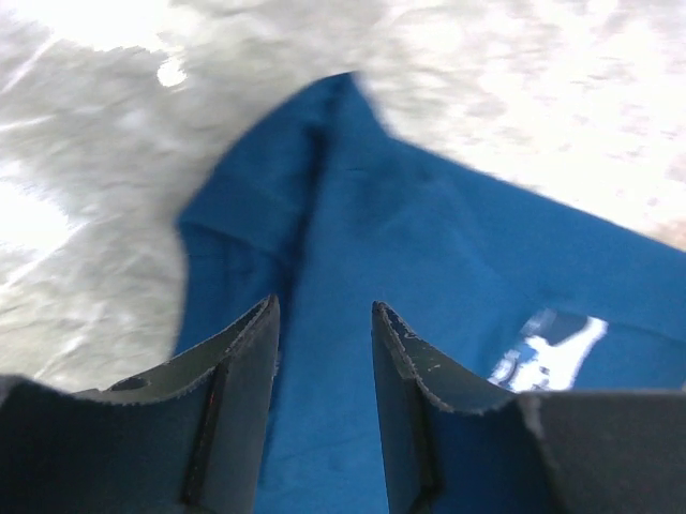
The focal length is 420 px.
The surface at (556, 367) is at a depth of 366 millimetres.
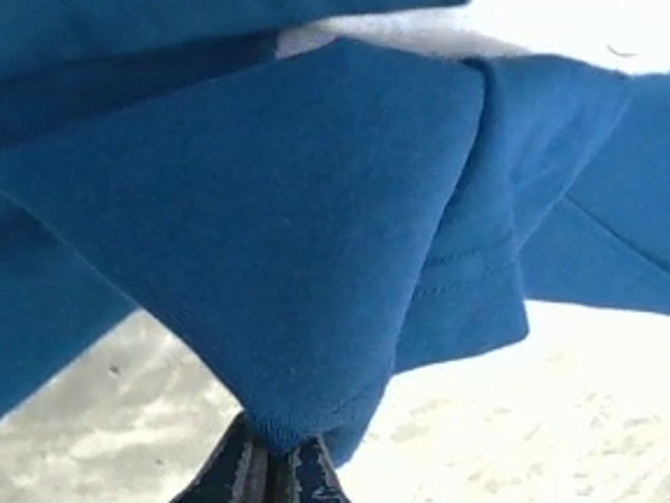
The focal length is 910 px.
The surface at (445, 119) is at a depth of 219 millimetres.
